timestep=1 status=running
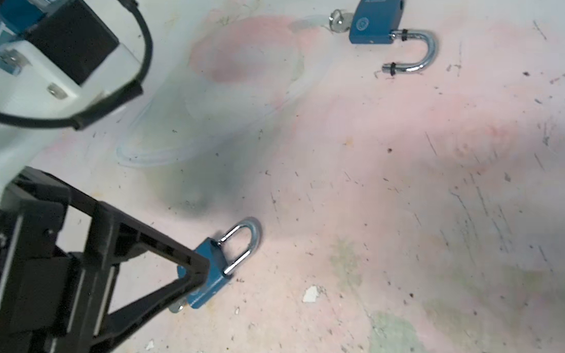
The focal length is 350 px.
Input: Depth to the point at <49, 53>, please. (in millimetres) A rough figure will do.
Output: 155
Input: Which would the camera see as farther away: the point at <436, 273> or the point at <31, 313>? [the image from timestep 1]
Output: point at <436, 273>
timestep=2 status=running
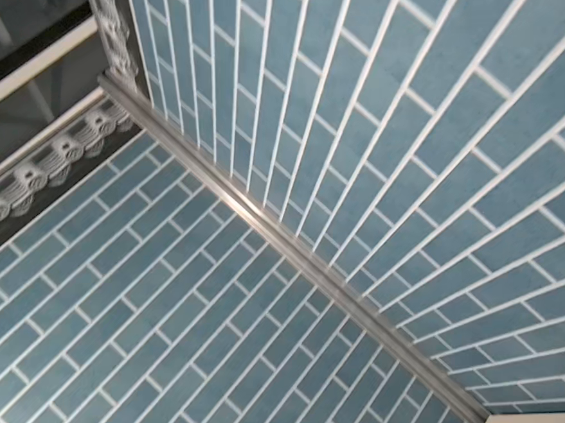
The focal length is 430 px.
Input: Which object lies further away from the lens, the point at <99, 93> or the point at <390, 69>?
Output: point at <99, 93>
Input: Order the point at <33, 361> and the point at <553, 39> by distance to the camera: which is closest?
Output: point at <553, 39>
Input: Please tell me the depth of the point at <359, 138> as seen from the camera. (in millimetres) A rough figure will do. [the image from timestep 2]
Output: 526
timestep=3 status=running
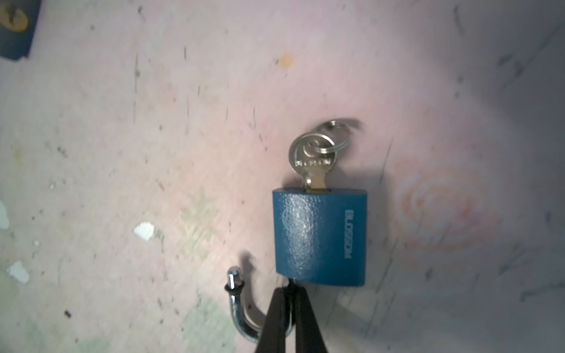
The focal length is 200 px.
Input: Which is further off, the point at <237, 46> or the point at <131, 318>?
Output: point at <131, 318>
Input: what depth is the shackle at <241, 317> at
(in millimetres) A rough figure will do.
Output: 99
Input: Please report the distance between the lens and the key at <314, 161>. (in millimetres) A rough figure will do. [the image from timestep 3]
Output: 84
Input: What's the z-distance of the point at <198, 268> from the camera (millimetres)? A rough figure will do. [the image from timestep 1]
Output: 205
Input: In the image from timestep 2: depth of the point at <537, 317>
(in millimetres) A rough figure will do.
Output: 498
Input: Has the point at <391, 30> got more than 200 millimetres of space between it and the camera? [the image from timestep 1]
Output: yep
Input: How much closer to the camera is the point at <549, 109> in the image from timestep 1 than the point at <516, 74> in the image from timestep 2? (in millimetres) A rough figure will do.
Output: 162
